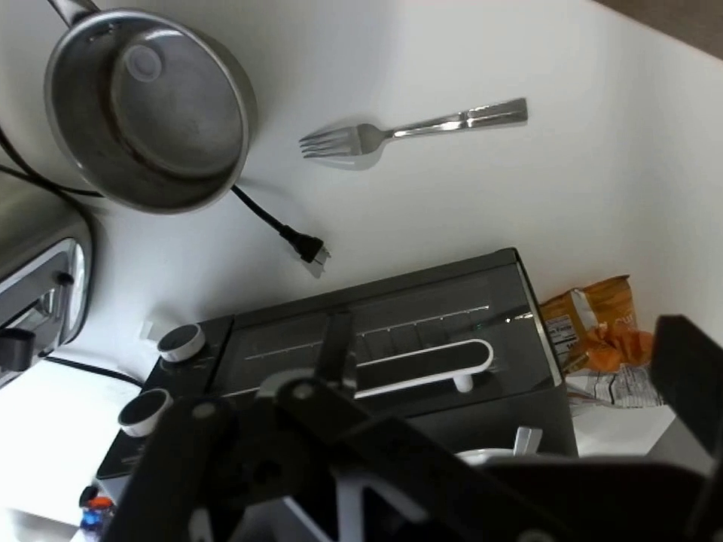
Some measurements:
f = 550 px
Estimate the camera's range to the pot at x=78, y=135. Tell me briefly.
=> Depth: 18.3 inches.
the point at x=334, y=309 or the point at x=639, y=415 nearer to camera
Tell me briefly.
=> The point at x=334, y=309 is closer to the camera.
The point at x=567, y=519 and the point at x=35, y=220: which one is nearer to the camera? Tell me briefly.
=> That would be the point at x=567, y=519.
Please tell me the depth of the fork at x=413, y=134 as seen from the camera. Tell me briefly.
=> Somewhere near 19.7 inches.
